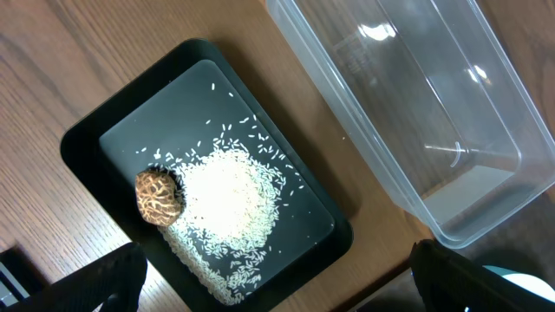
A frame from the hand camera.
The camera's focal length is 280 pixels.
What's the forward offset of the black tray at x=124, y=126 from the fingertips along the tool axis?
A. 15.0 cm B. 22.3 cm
B.

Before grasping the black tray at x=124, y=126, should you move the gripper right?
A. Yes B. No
B.

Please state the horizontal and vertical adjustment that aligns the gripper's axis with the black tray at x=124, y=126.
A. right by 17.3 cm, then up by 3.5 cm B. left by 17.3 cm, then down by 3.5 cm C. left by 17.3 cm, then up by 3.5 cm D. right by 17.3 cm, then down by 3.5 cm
B.

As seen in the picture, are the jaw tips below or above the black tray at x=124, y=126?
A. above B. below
B.

